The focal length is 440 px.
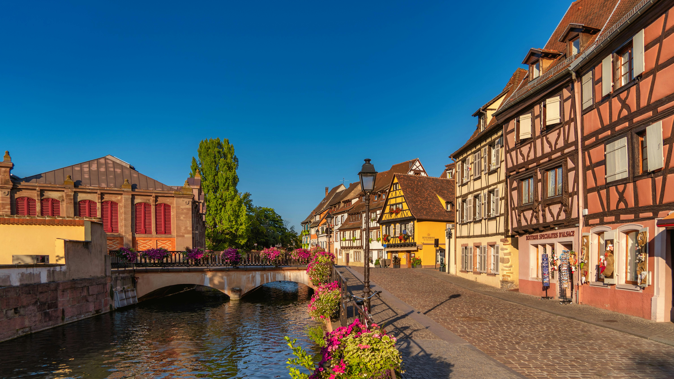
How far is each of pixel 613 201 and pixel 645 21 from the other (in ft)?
17.9

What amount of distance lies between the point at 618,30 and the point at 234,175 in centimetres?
4144

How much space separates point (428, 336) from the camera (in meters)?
10.3

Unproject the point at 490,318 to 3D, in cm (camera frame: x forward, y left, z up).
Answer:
(1304, -460, -385)

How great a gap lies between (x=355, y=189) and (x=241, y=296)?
41958 millimetres

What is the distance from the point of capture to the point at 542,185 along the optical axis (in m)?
18.3

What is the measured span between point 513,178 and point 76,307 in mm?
20333

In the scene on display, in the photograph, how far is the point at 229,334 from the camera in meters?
16.6

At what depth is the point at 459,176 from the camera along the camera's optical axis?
2986 cm

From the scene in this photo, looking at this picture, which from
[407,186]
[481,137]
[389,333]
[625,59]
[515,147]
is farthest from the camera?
[407,186]

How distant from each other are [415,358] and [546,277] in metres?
11.2

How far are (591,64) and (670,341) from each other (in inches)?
387

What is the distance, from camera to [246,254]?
27328 mm

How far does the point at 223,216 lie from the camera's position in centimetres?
4741

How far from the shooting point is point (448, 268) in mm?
31672

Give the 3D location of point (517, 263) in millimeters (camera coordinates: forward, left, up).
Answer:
(22047, -9128, -3760)

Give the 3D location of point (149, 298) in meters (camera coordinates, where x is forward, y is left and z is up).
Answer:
(27.83, 11.96, -6.98)

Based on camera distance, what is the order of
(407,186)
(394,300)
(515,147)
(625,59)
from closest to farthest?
(625,59) < (394,300) < (515,147) < (407,186)

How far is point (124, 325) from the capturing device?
18.3 m

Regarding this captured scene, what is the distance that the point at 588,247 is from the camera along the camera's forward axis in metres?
15.2

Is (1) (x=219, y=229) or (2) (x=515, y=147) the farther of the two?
(1) (x=219, y=229)

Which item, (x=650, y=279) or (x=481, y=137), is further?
(x=481, y=137)

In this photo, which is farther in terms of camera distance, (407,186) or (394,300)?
(407,186)
